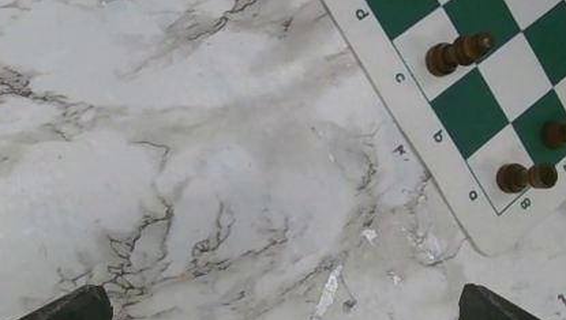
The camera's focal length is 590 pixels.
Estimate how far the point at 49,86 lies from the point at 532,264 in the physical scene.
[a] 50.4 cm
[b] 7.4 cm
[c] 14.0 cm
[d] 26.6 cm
d
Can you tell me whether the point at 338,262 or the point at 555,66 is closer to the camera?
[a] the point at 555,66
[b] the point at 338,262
b
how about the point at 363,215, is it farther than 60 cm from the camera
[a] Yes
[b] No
b
